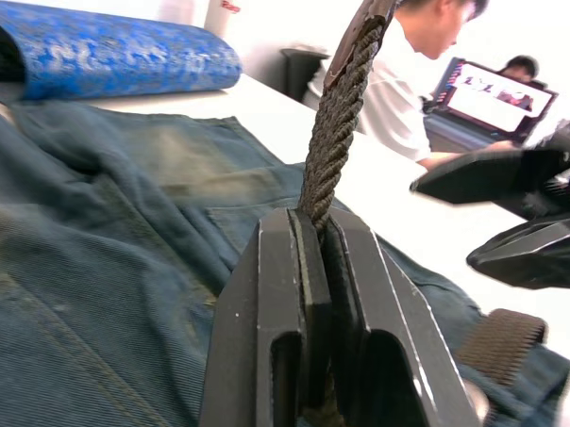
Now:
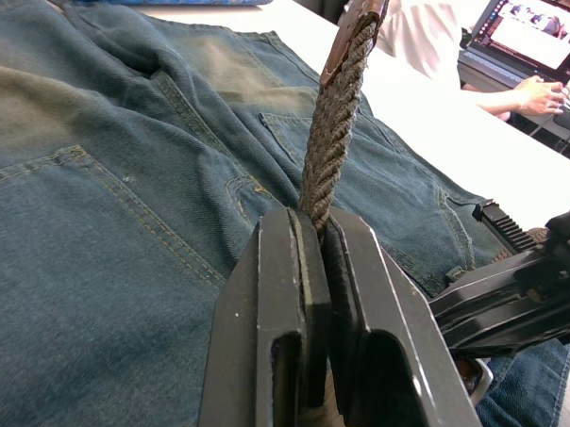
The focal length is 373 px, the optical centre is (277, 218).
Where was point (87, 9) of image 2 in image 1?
[35, 109]
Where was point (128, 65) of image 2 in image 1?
[72, 167]
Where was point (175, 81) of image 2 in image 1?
[117, 184]
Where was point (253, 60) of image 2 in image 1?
[208, 147]
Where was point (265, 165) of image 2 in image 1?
[217, 272]
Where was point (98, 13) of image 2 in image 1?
[46, 112]
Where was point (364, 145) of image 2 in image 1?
hidden
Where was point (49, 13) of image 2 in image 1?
out of view
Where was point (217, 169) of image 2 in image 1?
[163, 286]
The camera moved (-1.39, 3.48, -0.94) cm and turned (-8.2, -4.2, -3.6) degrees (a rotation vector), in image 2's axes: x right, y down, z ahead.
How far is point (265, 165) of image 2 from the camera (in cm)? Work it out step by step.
Same point in image 1: (217, 272)
Lens distortion: small
Without the rotation = (217, 272) rotated by (8.2, 4.2, 3.6) degrees = (244, 215)
Shift in y = 215 - 165 = 50 px
Pixels from centre = 215 - 218 = -3 px
Depth = (focal length * move down - pixels from centre * move ahead) / shift = (373 * 3.48 - (-3) * (-0.94)) / 50 = (1298.04 - 2.82) / 50 = 1295.22 / 50 = 25.9 cm
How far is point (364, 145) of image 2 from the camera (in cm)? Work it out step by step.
Same point in image 1: hidden, so can't triangulate
Estimated depth: about 36.3 cm
